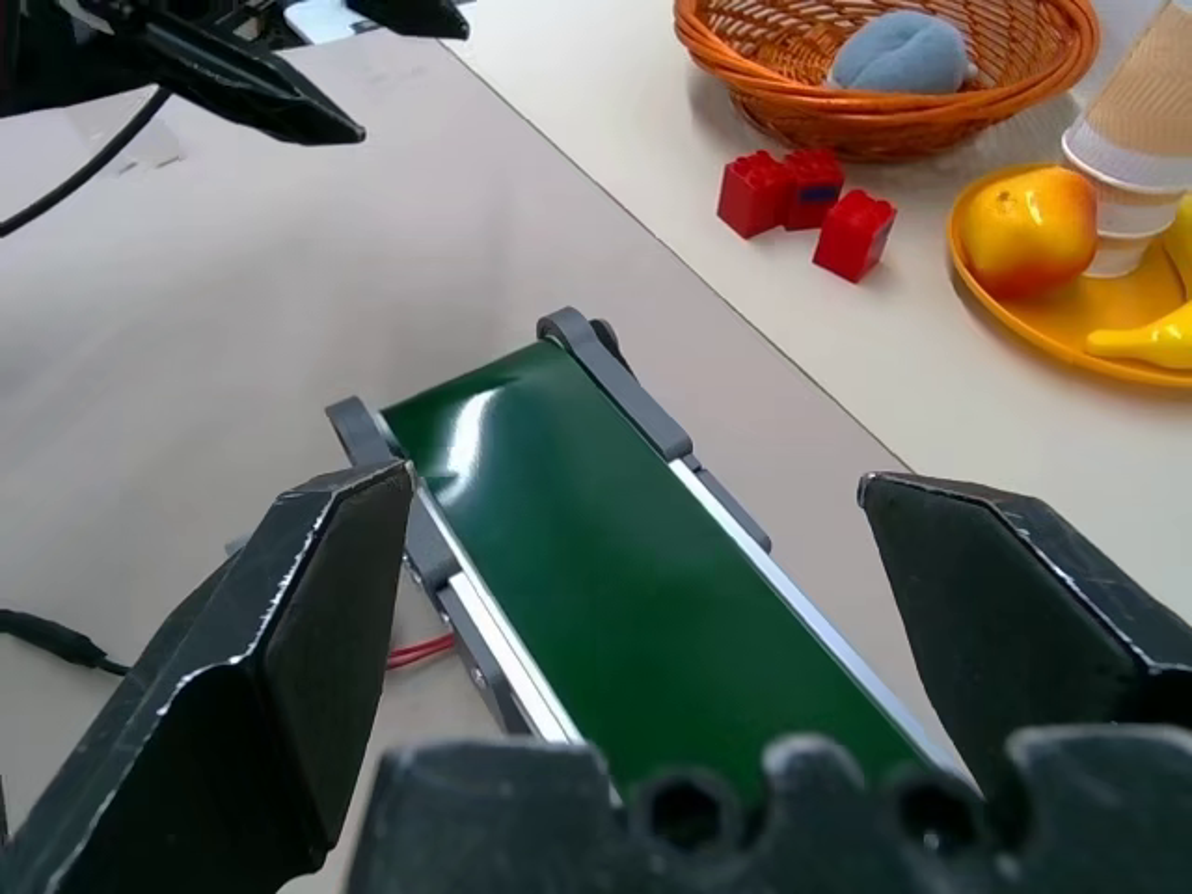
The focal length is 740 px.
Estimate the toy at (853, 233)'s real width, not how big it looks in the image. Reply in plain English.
The width of the toy at (853, 233) is 3.8 cm.
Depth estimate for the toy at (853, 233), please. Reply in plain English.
From the viewpoint of this photo, the toy at (853, 233) is 41.2 cm away.
